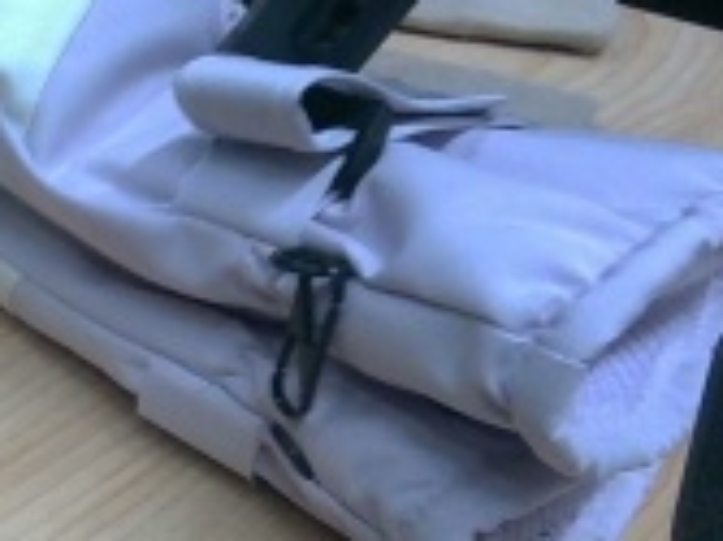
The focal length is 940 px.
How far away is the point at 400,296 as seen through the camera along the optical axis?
0.467 feet

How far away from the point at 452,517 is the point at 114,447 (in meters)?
0.069

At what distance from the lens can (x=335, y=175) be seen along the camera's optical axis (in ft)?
0.503

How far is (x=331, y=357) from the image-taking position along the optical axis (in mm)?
155

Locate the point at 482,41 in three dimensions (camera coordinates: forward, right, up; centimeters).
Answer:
(41.6, 4.7, 9.4)

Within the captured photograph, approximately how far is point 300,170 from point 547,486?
0.203ft

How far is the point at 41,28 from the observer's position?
6.77 inches

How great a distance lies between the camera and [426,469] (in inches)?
5.89

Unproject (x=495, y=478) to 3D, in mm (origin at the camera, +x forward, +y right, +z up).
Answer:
(149, 20, -32)

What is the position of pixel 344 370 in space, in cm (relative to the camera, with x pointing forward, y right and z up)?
(15.8, -0.3, -1.7)

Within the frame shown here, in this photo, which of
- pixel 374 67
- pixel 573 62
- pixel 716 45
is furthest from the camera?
pixel 716 45

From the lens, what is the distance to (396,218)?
147 millimetres

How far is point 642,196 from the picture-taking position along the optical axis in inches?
6.06

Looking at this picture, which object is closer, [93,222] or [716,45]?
[93,222]

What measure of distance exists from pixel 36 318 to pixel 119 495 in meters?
0.049

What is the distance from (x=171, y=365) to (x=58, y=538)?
39mm

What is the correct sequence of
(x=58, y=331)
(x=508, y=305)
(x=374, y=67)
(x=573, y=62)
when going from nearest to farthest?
(x=508, y=305)
(x=58, y=331)
(x=374, y=67)
(x=573, y=62)

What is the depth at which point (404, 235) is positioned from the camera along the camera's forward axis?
0.144 m

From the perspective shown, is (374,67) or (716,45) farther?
(716,45)

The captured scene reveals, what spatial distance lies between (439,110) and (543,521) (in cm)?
7.0

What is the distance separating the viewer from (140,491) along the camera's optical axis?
0.554ft

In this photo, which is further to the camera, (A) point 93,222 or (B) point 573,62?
(B) point 573,62

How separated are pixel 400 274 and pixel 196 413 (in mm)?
54
